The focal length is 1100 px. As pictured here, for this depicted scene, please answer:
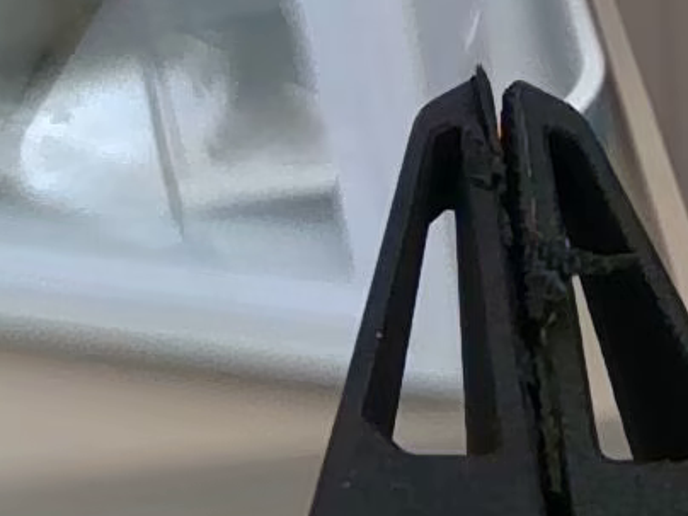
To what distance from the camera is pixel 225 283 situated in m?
0.513

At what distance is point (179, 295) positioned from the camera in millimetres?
523

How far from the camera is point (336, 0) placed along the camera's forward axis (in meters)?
0.368

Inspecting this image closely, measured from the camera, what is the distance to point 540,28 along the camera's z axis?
751mm

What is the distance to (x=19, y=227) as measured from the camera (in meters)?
0.574

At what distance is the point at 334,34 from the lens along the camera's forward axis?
376 millimetres

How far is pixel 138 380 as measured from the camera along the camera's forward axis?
0.561 meters

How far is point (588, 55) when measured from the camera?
611 millimetres
